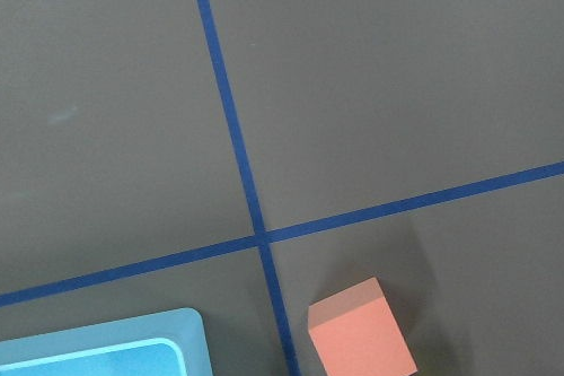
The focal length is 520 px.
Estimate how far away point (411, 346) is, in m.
0.438
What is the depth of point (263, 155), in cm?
44.1
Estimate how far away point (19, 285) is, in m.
0.441
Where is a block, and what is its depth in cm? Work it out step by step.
Location: (361, 347)
Edges: (320, 358), (396, 323)
Span in pixels = √((396 − 320)² + (358 − 323)²) = 84 px
Real span ≈ 6.0 cm
Depth = focal length × real span / span in pixels = 520 × 6.0 / 84 = 37.1 cm
